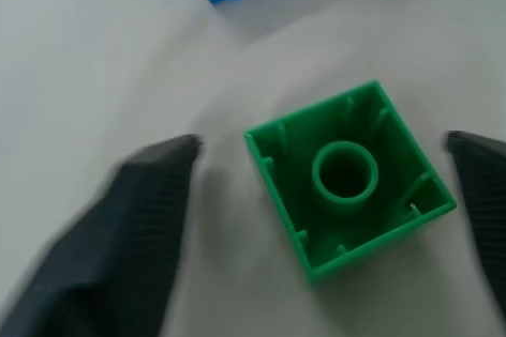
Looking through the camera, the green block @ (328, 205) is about 91mm away.
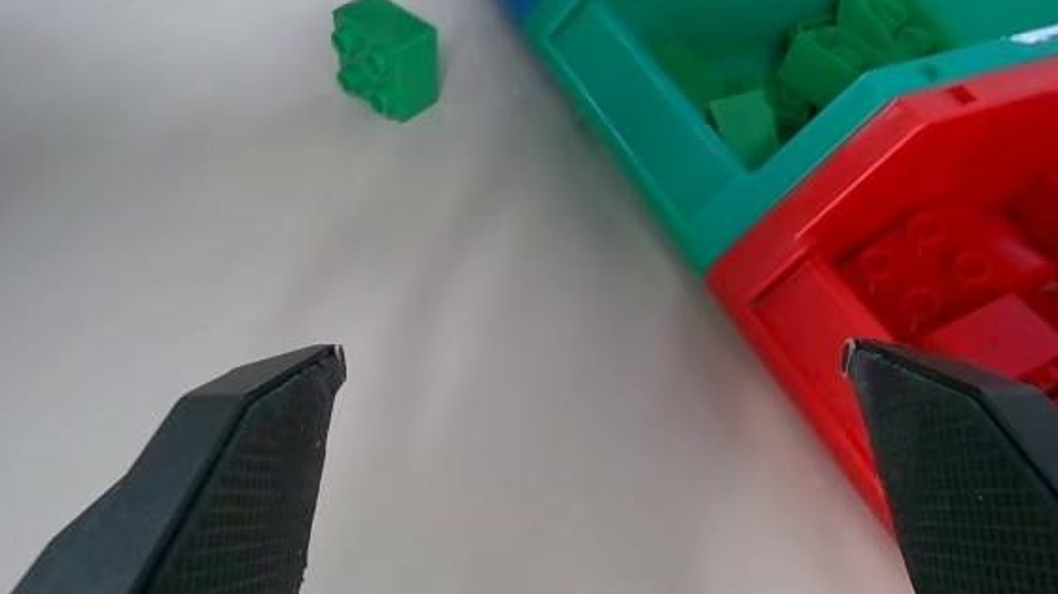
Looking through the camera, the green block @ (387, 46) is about 238mm away.
